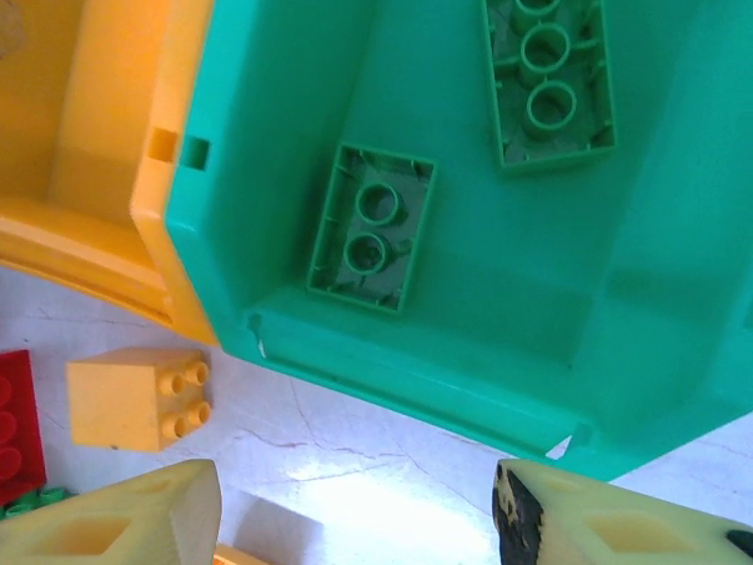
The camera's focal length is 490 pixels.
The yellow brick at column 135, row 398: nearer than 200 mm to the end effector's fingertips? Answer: Yep.
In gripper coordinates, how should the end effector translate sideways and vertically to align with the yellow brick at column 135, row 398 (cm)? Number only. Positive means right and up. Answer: -7.7, -3.5
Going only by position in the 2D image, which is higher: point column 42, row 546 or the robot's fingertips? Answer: The robot's fingertips.
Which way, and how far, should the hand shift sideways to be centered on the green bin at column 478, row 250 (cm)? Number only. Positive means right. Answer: 4.3
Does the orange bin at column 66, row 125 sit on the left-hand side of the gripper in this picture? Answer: Yep.
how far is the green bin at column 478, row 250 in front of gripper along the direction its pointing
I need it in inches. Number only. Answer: 3.5
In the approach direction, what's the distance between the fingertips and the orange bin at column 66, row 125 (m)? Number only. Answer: 0.146
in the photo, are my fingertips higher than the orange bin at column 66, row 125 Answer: Nope.
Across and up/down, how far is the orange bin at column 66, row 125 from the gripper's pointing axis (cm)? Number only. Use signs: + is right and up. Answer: -12.0, 4.9
